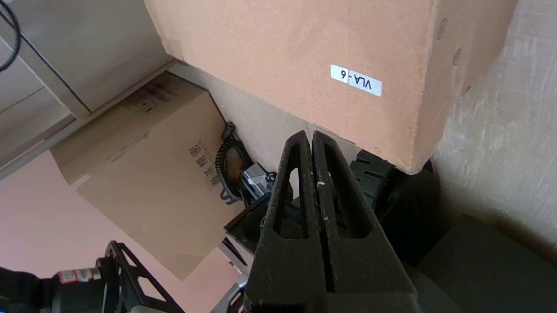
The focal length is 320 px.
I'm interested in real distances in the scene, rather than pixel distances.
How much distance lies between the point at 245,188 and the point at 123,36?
57.3 cm

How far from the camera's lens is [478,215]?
421 mm

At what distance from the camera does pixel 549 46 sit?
0.241 m

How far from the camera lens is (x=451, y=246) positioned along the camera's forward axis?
351 millimetres

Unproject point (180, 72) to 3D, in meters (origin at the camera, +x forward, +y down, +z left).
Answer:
(0.961, -0.254, 0.296)

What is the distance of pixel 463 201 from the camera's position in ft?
1.398

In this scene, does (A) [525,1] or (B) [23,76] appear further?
(B) [23,76]

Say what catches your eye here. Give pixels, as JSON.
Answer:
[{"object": "label", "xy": [356, 80]}]

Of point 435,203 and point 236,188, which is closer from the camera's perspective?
point 435,203

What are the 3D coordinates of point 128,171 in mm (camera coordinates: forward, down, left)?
(847, 39, 394)

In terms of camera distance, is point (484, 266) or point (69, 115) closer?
point (484, 266)

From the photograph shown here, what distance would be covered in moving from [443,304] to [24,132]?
3.222 ft

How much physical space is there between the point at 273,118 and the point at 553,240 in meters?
0.513

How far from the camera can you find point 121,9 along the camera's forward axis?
2.290ft

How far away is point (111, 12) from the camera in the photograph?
69.1 cm

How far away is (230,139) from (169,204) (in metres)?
0.264

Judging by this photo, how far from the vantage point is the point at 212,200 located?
1.059 metres

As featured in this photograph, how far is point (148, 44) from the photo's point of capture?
0.745m
